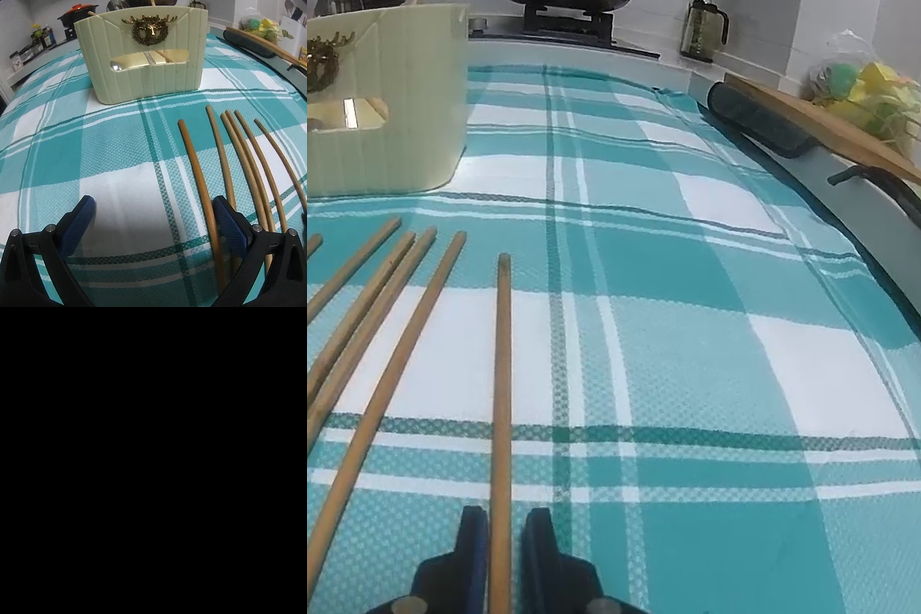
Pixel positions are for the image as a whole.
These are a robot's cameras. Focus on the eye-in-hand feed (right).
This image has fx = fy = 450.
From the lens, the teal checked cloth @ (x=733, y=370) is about 0.189 metres away.
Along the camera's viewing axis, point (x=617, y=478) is 0.136 metres out.
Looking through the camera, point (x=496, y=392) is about 0.152 metres away.
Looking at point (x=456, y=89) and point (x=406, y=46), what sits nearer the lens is point (x=406, y=46).
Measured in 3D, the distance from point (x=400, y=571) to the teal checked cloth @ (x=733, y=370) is 0.149 metres.
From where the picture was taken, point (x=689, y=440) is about 0.155 metres away.
